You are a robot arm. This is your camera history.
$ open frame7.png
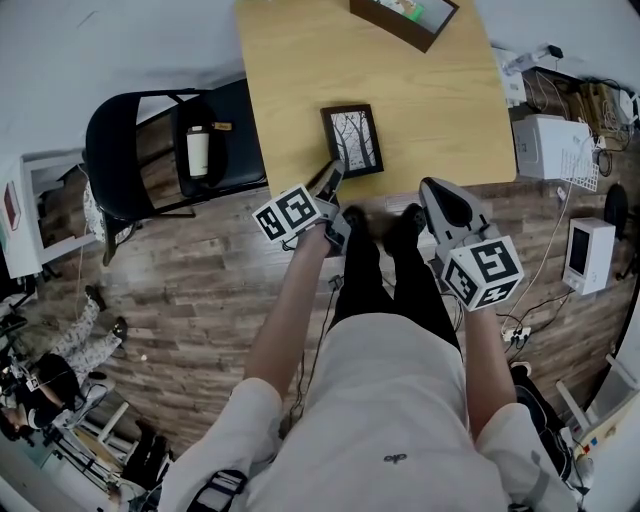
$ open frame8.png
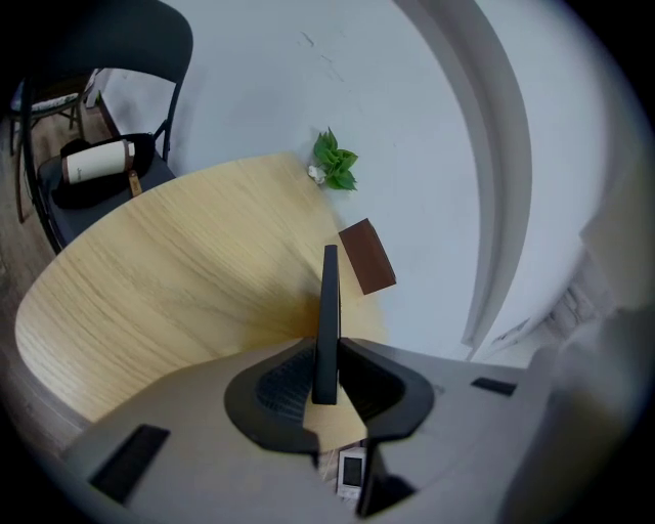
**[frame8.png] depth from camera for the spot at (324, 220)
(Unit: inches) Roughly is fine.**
17 inches

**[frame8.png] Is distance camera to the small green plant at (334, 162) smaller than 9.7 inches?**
no

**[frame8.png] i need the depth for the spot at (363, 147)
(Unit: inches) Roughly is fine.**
18 inches

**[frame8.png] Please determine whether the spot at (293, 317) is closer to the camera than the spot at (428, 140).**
yes

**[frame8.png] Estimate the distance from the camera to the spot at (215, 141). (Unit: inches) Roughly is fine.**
17 inches

